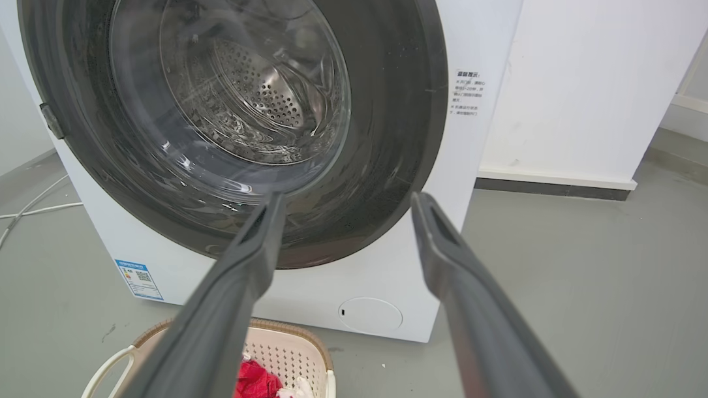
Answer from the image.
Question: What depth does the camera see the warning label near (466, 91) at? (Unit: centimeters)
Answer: 33.5 cm

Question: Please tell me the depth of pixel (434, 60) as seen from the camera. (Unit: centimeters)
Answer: 27.9 cm

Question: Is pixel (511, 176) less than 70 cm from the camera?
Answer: no

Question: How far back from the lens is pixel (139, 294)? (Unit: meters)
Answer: 0.664 m

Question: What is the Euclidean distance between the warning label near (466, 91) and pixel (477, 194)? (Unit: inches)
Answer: 30.5 in

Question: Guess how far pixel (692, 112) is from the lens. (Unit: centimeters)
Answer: 103.3 cm

